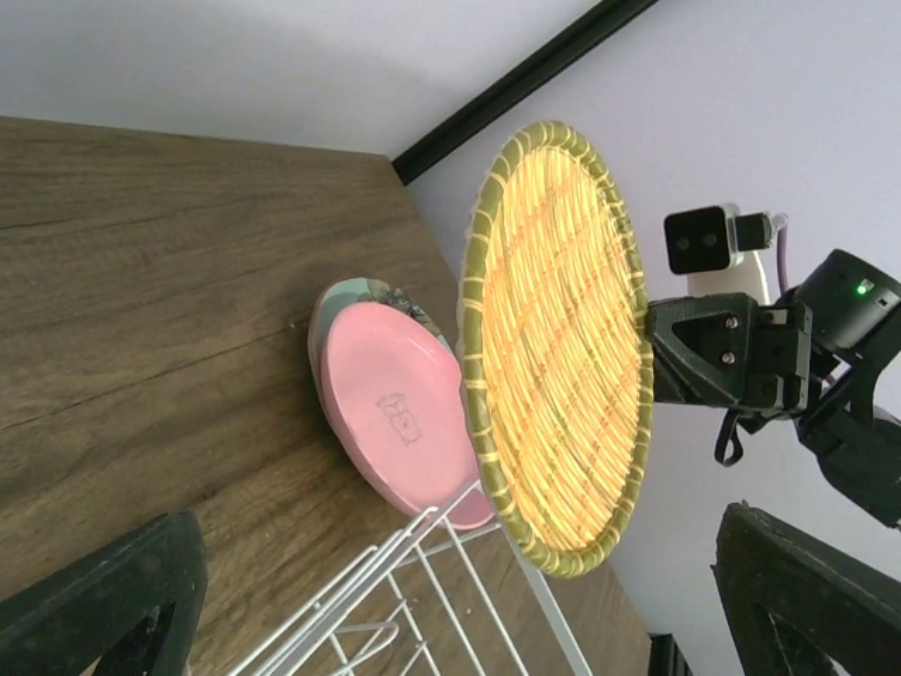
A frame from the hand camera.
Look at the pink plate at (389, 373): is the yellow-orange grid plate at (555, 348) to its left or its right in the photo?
Right.
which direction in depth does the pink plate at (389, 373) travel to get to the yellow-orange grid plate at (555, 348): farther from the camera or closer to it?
Closer.
